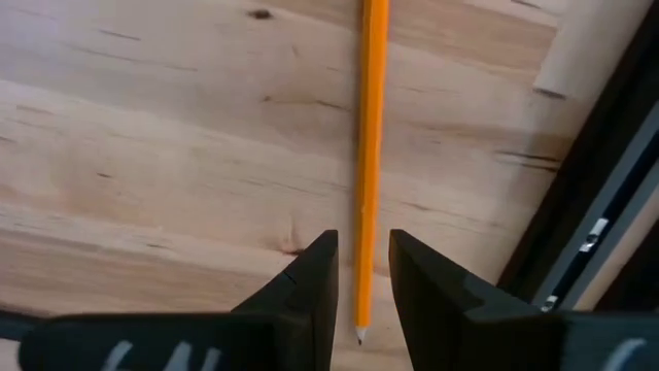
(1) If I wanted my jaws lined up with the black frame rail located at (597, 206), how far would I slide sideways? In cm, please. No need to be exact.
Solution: 9 centimeters to the right
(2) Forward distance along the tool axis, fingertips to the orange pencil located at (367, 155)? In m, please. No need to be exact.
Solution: 0.03 meters
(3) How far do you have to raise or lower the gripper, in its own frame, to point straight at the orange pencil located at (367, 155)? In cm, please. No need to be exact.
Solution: 2 centimeters up
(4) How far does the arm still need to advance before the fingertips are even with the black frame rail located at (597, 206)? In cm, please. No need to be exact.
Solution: 2 centimeters
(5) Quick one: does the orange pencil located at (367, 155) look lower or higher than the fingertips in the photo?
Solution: higher
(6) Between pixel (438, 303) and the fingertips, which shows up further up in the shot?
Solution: the fingertips
